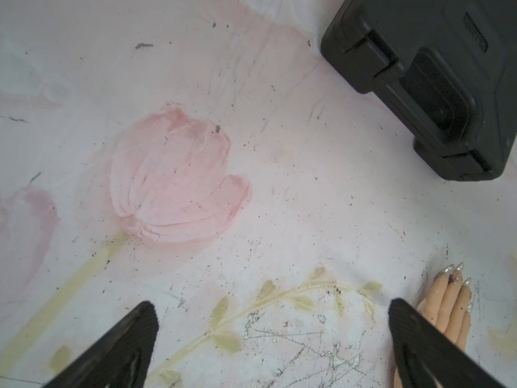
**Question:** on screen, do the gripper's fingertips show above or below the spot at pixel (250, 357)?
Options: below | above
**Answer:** above

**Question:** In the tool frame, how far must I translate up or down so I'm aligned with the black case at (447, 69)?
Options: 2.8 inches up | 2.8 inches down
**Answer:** 2.8 inches up

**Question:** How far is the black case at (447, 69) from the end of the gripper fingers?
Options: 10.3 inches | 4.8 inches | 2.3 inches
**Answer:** 10.3 inches

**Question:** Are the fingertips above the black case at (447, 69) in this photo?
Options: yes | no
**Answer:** no

